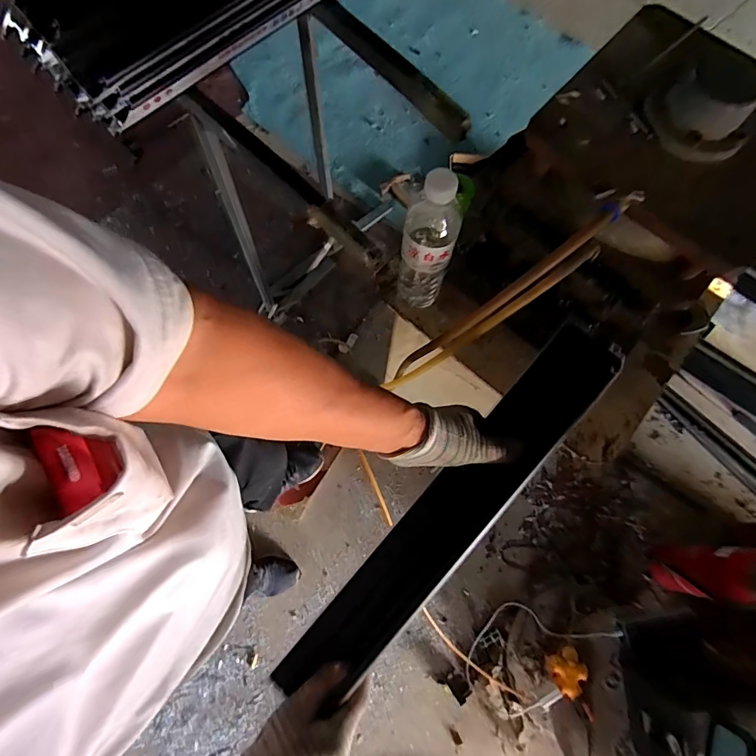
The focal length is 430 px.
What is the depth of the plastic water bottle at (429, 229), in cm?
51.6
